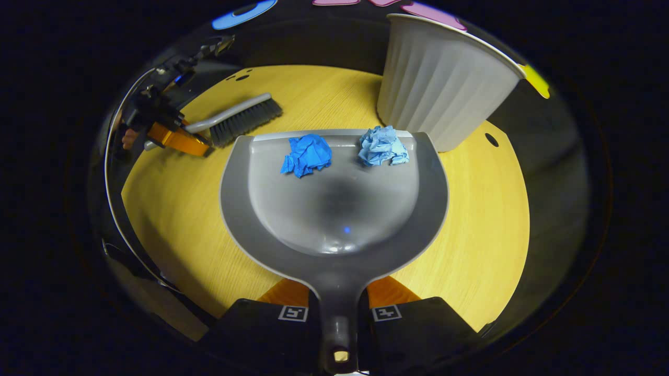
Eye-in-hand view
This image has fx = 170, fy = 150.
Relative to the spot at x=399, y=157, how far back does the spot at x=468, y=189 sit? 0.028 meters
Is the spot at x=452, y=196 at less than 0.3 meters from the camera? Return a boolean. True
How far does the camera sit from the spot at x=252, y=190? 0.158 meters
